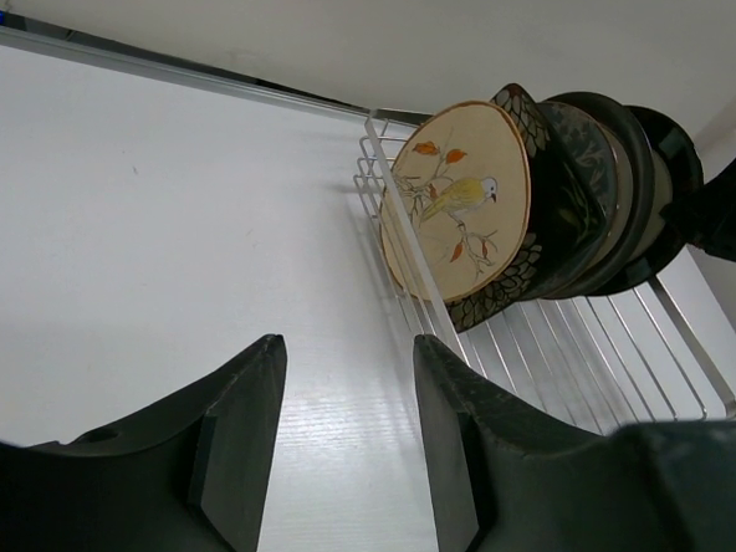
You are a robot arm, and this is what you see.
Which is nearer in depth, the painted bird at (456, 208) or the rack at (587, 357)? Should be the painted bird.
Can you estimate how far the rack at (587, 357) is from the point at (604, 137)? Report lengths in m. Straight line: 0.283 meters.
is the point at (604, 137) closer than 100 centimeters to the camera Yes.
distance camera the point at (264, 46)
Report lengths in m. Around 0.621 meters.
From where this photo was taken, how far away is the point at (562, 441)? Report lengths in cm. 6.8 centimeters from the camera.
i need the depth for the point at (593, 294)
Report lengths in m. 0.498 meters from the camera.
